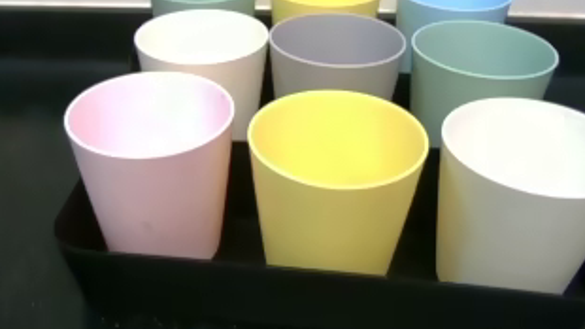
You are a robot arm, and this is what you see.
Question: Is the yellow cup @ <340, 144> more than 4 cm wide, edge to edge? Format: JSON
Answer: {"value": true}

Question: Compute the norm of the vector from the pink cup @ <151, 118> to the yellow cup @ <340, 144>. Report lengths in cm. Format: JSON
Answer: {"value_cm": 10.5}

